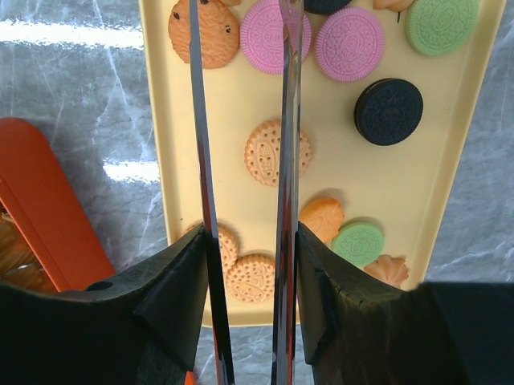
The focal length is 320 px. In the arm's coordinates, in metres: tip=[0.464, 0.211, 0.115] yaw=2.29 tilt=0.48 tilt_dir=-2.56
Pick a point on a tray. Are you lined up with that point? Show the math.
Tray: pixel (397, 186)
Where the gripper would land: (248, 170)
Offset right in the picture ≈ 0.119 m
Offset up in the picture ≈ -0.020 m
Picture right, in the arm's axes = (cos(yaw), sin(yaw)) = (cos(2.29), sin(2.29)) = (-0.659, 0.752)
Picture up, in the arm's axes = (-sin(yaw), cos(yaw)) = (-0.752, -0.659)
Move = offset right × picture right + offset up × picture up = 0.119 × (-0.659, 0.752) + (-0.020) × (-0.752, -0.659) = (-0.063, 0.103) m
New position = tip + move = (0.464, 0.211) + (-0.063, 0.103) = (0.401, 0.314) m
Distance to move = √((-0.063)² + 0.103²) = 0.121 m
Lined up (within 0.02 m)? 0.121 ≥ 0.02, so no
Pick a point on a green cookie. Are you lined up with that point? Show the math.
Green cookie: pixel (439, 26)
Where the gripper would land: (248, 170)
Offset right in the picture ≈ 0.124 m
Offset up in the picture ≈ 0.095 m
Picture right, in the arm's axes = (cos(yaw), sin(yaw)) = (cos(2.29), sin(2.29)) = (-0.659, 0.752)
Picture up, in the arm's axes = (-sin(yaw), cos(yaw)) = (-0.752, -0.659)
Move = offset right × picture right + offset up × picture up = 0.124 × (-0.659, 0.752) + 0.095 × (-0.752, -0.659) = (-0.153, 0.031) m
New position = tip + move = (0.464, 0.211) + (-0.153, 0.031) = (0.311, 0.242) m
Distance to move = √((-0.153)² + 0.031²) = 0.156 m
Lined up (within 0.02 m)? 0.156 ≥ 0.02, so no
